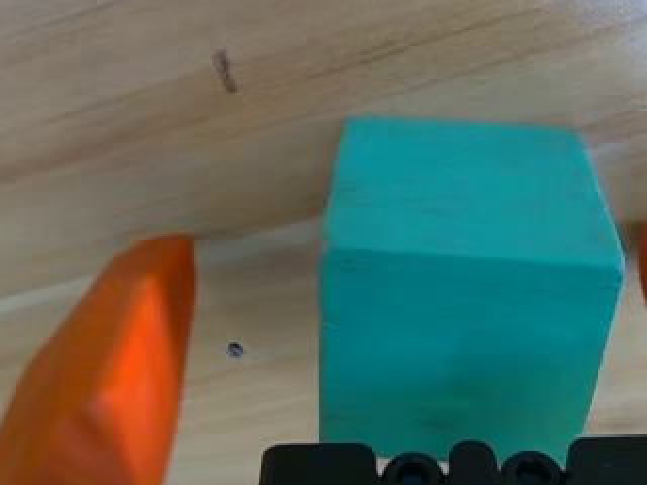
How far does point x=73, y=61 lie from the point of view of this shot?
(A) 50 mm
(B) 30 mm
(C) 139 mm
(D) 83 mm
(C)
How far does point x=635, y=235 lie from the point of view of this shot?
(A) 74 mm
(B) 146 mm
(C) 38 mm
(B)
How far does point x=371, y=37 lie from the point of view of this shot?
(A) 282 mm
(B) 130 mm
(B)
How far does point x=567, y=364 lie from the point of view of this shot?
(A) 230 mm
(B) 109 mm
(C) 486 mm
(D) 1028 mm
(B)
